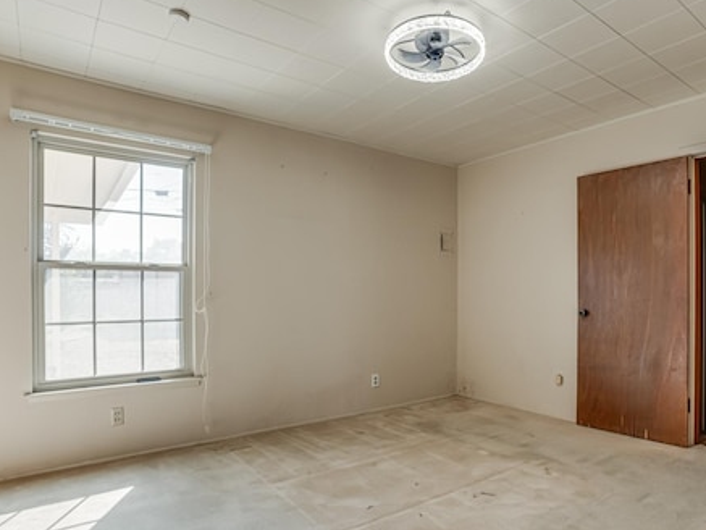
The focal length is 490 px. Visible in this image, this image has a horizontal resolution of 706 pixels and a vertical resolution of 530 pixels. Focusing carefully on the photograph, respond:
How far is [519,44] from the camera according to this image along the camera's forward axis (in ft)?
9.40

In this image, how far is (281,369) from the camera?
432 cm

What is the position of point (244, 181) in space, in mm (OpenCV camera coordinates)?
(-870, -676, 4213)

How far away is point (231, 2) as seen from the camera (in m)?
2.66

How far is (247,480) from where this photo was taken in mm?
3095

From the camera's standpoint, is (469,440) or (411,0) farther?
(469,440)

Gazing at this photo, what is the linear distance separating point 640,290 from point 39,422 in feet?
14.6

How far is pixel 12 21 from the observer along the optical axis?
2.96 metres

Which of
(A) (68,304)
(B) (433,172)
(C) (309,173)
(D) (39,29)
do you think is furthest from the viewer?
(B) (433,172)

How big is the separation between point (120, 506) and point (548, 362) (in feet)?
11.8

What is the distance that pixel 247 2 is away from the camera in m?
2.65

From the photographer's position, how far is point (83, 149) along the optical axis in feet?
12.1

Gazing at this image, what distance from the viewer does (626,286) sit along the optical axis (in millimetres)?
3824

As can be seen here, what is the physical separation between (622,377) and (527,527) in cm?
206

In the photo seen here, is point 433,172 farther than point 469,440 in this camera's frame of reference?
Yes

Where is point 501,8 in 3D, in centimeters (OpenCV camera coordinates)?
(78, -132, 254)

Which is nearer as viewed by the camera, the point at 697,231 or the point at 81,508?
the point at 81,508

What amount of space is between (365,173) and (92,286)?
2.56 meters

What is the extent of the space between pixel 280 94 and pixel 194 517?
2.87m

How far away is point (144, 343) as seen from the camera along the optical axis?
3.82 m

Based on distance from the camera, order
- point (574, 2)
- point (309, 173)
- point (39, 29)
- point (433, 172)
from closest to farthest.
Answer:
point (574, 2), point (39, 29), point (309, 173), point (433, 172)

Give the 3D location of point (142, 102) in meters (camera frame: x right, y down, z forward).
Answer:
(-1.50, -1.17, 3.83)

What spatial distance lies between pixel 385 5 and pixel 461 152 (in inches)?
105
